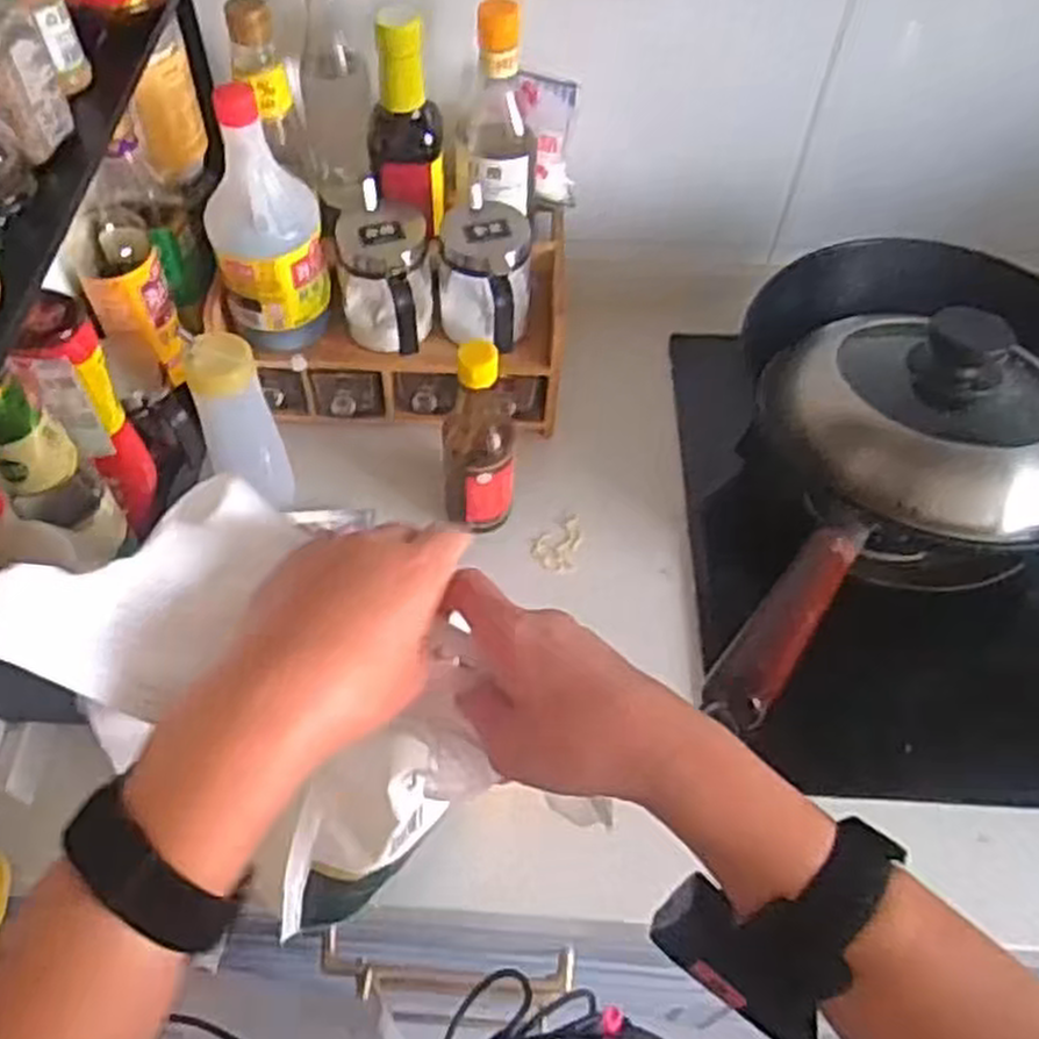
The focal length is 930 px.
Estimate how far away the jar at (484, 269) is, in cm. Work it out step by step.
Opposite edges: (502, 203), (499, 352)
Physical span ≈ 12.0 cm
Span in pixels = √((502 - 499)² + (352 - 203)²) = 149 px
Depth = focal length × physical span / span in pixels = 930 × 12.0 / 149 = 74.9 cm
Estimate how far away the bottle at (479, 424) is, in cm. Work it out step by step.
Opposite edges: (479, 340), (479, 532)
Physical span ≈ 14.8 cm
Span in pixels = 532 - 340 = 192 px
Depth = focal length × physical span / span in pixels = 930 × 14.8 / 192 = 71.7 cm
